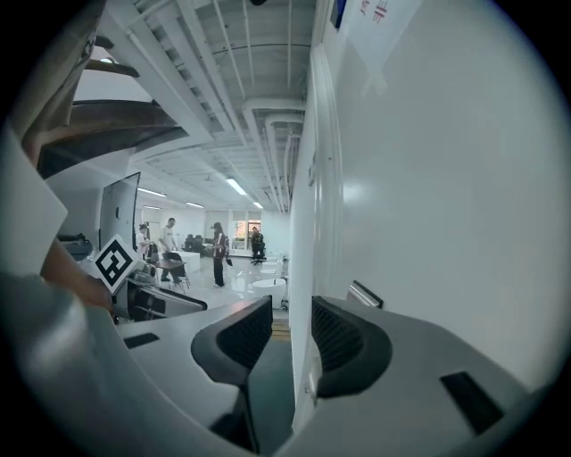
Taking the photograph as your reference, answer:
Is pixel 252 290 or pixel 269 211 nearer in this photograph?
pixel 252 290

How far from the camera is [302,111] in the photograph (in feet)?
3.102

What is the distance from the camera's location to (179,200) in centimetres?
368.2

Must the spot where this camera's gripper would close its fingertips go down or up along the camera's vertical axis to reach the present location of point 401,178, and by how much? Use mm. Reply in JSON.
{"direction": "up", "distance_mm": 105}

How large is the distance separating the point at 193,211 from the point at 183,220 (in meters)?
0.463

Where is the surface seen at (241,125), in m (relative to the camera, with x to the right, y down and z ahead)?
(-0.489, -1.113, 1.146)

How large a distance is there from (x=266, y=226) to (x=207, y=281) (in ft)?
8.068

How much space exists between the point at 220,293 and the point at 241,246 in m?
1.779

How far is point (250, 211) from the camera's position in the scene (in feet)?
14.284

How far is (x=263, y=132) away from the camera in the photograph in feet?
4.098

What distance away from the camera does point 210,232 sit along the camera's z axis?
13.481 feet

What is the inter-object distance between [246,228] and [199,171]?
2.243 metres

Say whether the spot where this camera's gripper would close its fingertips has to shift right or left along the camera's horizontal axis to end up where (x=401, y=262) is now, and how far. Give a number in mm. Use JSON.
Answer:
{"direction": "right", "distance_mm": 113}

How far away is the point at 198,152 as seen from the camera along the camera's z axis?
66.38 inches

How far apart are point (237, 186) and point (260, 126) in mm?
1970

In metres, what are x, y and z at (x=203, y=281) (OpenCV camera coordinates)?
(-2.318, 1.366, 3.225)

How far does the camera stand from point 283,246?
4.514 m

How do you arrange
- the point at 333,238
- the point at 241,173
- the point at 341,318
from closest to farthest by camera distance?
the point at 341,318 < the point at 333,238 < the point at 241,173

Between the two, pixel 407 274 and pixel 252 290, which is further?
pixel 252 290

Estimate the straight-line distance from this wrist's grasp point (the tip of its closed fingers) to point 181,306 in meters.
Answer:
0.162

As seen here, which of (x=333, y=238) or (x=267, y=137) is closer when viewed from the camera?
(x=333, y=238)

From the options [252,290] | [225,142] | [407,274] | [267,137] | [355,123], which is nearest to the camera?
[407,274]

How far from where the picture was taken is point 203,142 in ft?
4.589

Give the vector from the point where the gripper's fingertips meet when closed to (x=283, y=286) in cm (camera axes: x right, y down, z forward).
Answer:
(-8.9, 100.5, 241.3)

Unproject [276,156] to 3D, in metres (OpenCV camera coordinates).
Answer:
(-0.160, -1.003, 1.648)

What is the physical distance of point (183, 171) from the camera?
8.121 ft

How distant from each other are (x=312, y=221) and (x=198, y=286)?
3637 mm
